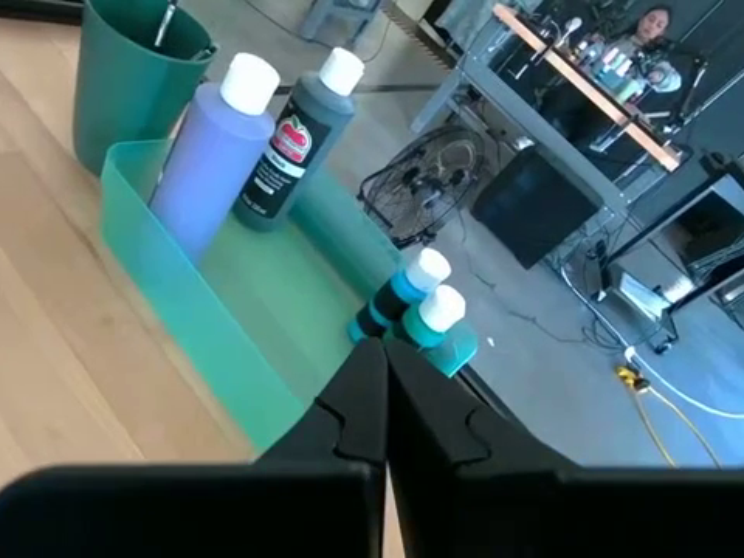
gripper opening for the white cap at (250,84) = 2.6 centimeters
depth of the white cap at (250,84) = 27.1 centimeters
